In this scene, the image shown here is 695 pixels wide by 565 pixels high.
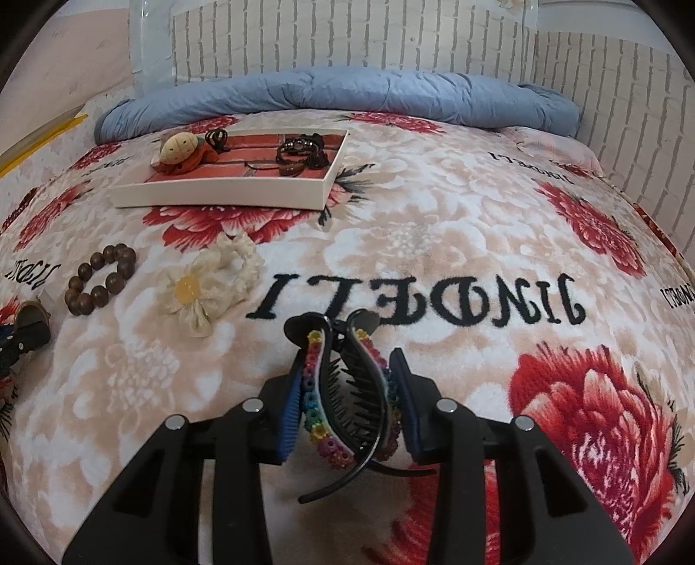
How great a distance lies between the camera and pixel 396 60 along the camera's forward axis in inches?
34.65

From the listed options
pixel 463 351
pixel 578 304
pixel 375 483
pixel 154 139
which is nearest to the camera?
pixel 375 483

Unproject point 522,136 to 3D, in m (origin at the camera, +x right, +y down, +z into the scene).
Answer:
(0.549, -0.469, 0.617)

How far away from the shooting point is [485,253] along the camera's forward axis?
0.732 feet

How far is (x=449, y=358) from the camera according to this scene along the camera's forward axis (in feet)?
0.48

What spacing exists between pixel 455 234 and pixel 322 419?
215 millimetres

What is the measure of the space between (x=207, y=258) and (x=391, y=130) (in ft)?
1.56

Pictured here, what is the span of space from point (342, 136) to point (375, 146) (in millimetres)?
63

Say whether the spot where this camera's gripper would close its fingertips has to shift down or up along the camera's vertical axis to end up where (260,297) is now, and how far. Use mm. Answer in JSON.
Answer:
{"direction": "up", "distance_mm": 28}

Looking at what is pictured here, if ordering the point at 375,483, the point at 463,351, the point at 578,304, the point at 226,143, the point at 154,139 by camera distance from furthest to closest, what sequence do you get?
the point at 154,139
the point at 226,143
the point at 578,304
the point at 463,351
the point at 375,483

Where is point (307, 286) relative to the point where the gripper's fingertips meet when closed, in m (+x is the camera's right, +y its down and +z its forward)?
(-0.030, -0.036, 0.060)

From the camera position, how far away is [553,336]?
0.509 ft

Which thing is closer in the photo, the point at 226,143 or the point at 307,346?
the point at 307,346

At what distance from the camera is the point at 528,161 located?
523 millimetres

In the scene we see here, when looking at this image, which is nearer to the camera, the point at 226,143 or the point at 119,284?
the point at 119,284

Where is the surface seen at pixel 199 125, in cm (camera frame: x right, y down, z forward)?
(-45.3, -48.6, 61.4)

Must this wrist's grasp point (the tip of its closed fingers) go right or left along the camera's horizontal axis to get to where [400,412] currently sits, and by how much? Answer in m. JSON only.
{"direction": "right", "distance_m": 0.017}

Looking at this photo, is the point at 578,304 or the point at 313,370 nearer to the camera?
the point at 313,370

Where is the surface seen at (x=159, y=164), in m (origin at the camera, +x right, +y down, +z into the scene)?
(-0.303, -0.193, 0.316)

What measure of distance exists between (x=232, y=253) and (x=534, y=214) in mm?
369

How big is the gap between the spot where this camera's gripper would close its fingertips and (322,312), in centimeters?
5.1

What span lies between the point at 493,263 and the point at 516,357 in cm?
9.8

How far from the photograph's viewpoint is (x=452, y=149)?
458 millimetres

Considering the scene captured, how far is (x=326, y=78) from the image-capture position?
0.68m

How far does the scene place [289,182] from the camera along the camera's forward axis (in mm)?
242

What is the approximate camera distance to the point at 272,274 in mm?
199

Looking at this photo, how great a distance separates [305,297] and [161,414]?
0.12m
